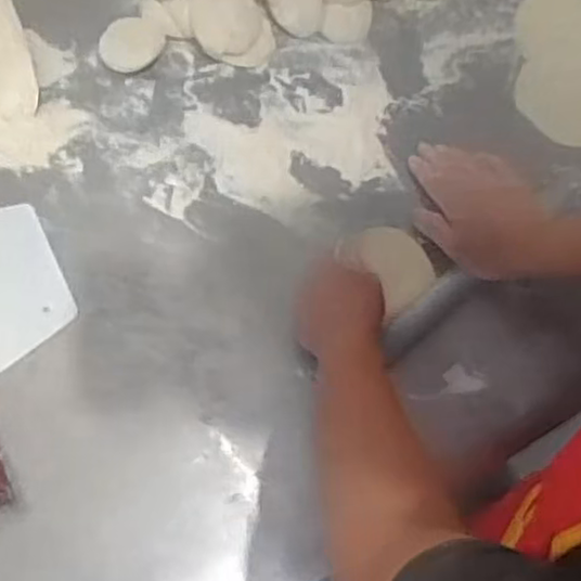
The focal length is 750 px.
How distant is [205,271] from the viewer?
66.3 centimetres

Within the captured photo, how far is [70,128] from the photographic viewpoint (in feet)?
2.34

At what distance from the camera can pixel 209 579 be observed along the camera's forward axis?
57.9 centimetres

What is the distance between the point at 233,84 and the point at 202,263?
195 millimetres

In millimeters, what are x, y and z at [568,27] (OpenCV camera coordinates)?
(291, -275, 776)

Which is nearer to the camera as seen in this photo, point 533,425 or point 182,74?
point 533,425

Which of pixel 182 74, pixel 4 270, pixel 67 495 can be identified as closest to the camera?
pixel 67 495

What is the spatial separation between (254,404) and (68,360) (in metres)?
0.16

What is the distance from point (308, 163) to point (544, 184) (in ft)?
0.72

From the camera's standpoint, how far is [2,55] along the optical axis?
71.9cm

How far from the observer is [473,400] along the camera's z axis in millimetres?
633

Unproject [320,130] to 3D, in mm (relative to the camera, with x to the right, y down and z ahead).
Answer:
(29, -154, 725)

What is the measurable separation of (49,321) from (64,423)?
8.9cm

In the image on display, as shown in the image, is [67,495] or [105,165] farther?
[105,165]

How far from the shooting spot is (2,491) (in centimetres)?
57.0

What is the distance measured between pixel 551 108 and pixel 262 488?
46.8cm

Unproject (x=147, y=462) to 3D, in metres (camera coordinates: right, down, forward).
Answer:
(-0.114, 0.139, 0.605)

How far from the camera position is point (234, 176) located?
699 mm

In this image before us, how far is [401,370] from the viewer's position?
0.63m

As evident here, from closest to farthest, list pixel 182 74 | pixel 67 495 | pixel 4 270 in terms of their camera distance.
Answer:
1. pixel 67 495
2. pixel 4 270
3. pixel 182 74

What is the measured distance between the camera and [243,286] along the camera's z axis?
25.88 inches

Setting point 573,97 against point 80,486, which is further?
point 573,97

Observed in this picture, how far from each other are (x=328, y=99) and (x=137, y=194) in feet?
0.69
